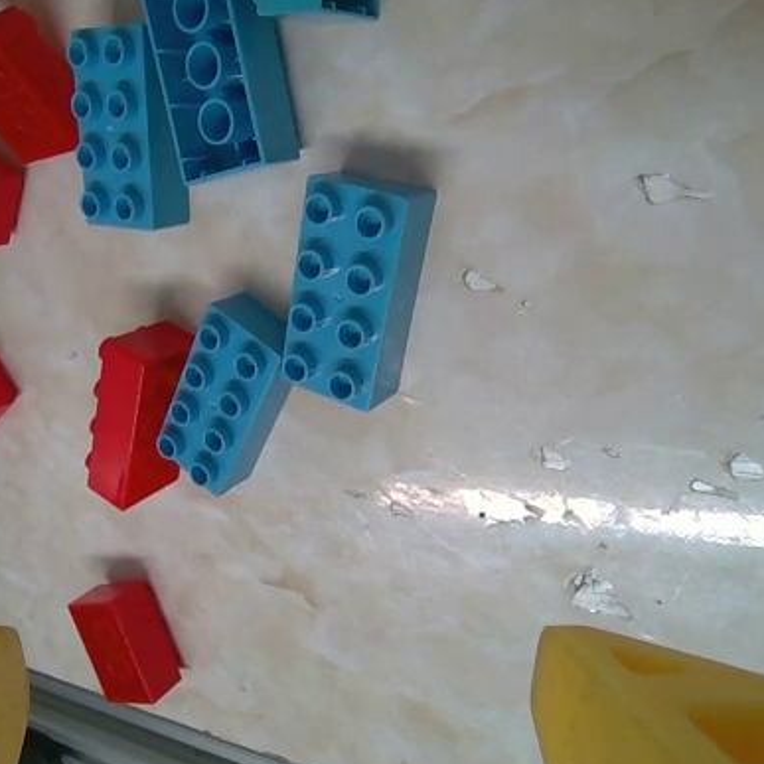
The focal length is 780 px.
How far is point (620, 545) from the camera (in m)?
0.21
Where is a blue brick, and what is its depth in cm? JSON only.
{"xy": [220, 52], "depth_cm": 21.8}
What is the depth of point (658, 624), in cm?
21.6
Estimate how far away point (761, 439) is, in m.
0.19
